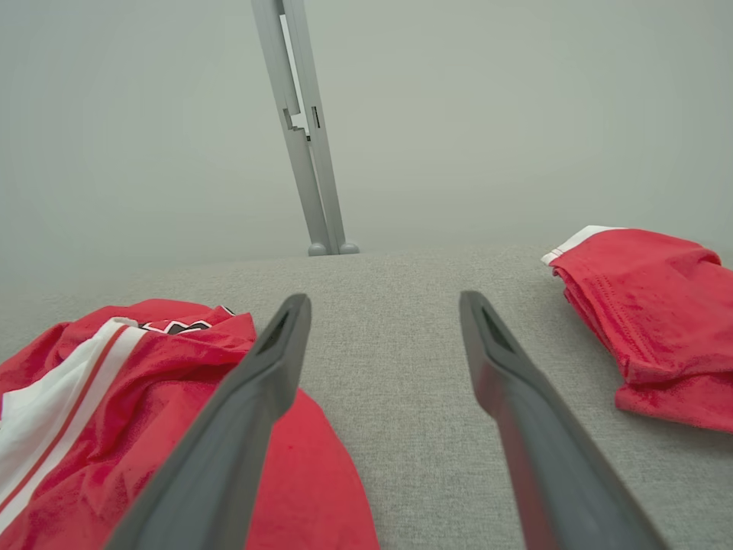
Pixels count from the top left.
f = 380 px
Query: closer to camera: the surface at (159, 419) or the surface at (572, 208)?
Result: the surface at (159, 419)
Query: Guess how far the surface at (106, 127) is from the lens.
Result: 70.4 centimeters
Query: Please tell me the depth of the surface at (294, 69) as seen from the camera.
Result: 61.6 centimeters
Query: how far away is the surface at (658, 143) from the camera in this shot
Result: 59.4 centimeters
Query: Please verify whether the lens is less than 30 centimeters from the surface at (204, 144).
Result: no
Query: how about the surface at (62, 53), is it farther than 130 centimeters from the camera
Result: no
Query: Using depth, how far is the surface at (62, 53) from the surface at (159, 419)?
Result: 76.3 centimeters
